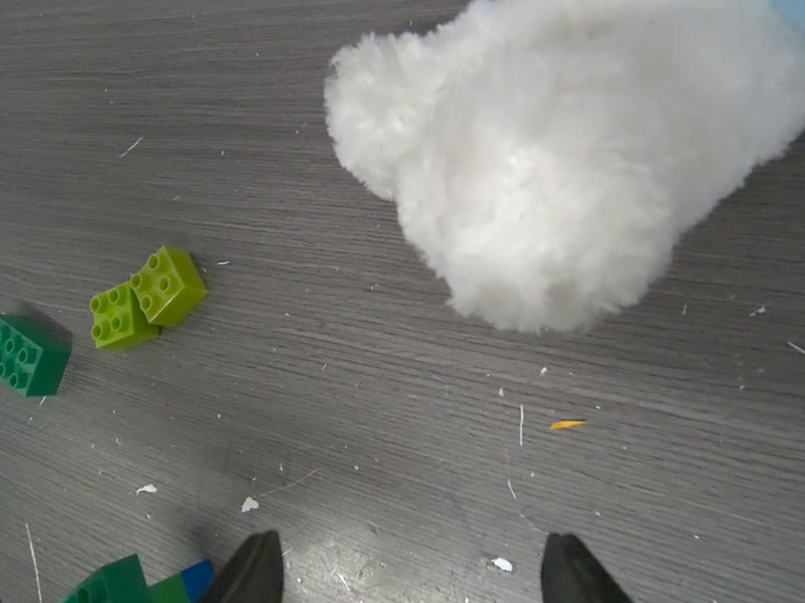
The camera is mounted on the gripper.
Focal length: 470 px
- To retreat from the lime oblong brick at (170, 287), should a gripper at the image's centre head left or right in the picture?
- right
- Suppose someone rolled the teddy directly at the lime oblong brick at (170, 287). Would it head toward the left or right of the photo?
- left
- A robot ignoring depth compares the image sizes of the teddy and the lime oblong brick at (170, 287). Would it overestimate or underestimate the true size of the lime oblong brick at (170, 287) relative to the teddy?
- underestimate
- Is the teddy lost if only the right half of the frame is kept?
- no
